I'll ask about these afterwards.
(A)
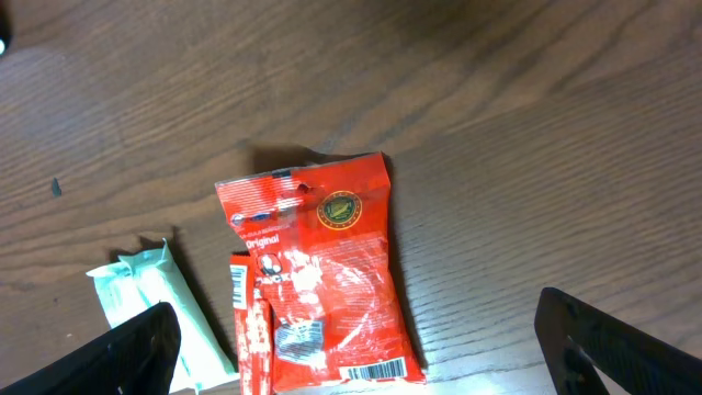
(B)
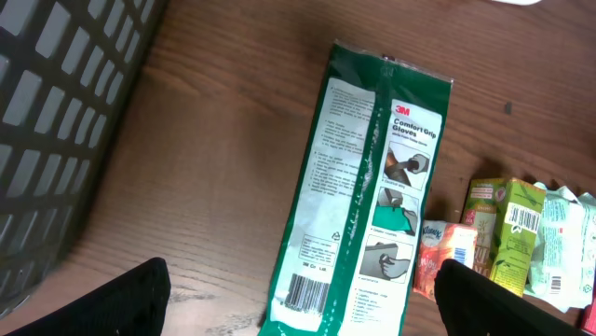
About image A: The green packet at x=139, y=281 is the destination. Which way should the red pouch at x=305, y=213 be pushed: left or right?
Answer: left
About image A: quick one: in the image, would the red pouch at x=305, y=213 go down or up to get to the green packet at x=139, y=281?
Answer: down
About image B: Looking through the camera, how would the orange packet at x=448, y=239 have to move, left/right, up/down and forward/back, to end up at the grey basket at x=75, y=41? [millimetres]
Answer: 259 to the left, 135 up, 105 back
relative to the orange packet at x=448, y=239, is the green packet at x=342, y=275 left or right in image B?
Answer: left
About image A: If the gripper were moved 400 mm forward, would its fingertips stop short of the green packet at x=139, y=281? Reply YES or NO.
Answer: NO
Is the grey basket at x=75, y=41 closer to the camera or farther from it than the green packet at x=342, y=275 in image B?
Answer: closer
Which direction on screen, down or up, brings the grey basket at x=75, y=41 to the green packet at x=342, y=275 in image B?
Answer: down
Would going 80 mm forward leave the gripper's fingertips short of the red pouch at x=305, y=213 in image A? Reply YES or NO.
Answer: YES
